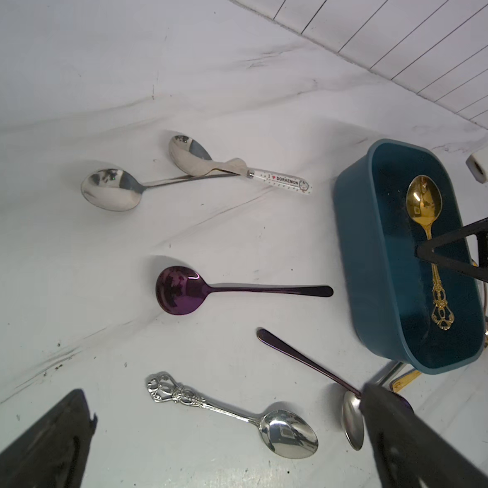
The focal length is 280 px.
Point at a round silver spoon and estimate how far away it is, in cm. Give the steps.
Location: (287, 435)
Opposite edges: (151, 376), (317, 447)
Size in pixels = sqrt((317 - 151)^2 + (447 - 376)^2) = 181 px
True size: about 16.5 cm
Distance from the camera = focal length * true size / size in pixels = 280 * 16.5 / 181 = 25.5 cm
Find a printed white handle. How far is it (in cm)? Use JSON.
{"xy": [293, 183], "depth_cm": 32.5}
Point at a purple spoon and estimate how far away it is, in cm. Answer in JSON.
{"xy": [182, 288], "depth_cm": 24.2}
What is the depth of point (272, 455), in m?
0.261
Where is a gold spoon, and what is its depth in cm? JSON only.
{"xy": [425, 204], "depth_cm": 34.5}
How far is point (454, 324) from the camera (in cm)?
34.8
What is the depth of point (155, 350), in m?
0.235
